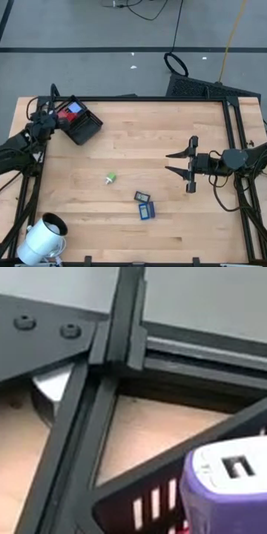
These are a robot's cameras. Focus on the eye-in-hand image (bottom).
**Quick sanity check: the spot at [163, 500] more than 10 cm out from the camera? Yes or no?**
yes

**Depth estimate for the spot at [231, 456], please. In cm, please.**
9.8

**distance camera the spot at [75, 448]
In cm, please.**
22.0

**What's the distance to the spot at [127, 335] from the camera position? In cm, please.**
24.6

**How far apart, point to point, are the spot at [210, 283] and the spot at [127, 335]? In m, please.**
1.701

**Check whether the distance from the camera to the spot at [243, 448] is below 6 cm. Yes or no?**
no

